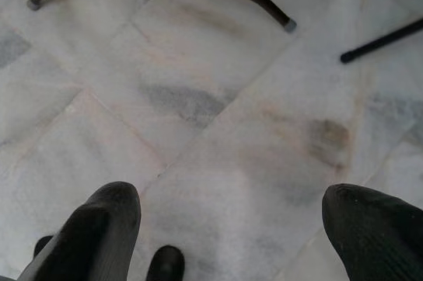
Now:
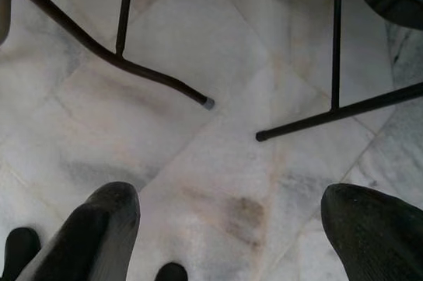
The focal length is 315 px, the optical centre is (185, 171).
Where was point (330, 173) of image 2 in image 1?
[422, 96]
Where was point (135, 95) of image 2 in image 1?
[212, 20]
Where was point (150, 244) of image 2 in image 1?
[230, 164]
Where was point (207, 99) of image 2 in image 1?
[289, 20]
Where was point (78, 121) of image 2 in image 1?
[156, 46]
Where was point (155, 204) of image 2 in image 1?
[235, 126]
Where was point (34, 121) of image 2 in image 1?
[113, 47]
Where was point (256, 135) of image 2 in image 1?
[340, 57]
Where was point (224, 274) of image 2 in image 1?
[307, 196]
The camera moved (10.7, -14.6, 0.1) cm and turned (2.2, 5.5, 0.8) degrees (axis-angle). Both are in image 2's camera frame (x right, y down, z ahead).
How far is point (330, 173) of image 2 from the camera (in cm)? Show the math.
Same point in image 1: (422, 96)
Lens distortion: small
With the camera's turn undone = (422, 96) rotated by (-2.2, -5.5, -0.8) degrees = (375, 110)
Shift in y = 110 - 173 = -63 px
Pixels from centre = 110 - 171 = -61 px
Depth = (focal length * move down - pixels from centre * move ahead) / shift = (315 * (-14.6) - (-61) * 0.1) / (-63) = (-4599 - (-6.1)) / (-63) = -4592.9 / (-63) = 72.9 cm
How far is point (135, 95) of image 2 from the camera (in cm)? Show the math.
Same point in image 1: (212, 20)
Lens distortion: small
With the camera's turn undone = (212, 20) rotated by (-2.2, -5.5, -0.8) degrees = (180, 35)
Shift in y = 35 - 95 = -60 px
Pixels from centre = 35 - 171 = -136 px
Depth = (focal length * move down - pixels from centre * move ahead) / shift = (315 * (-14.6) - (-136) * 0.1) / (-60) = (-4599 - (-13.6)) / (-60) = -4585.4 / (-60) = 76.4 cm
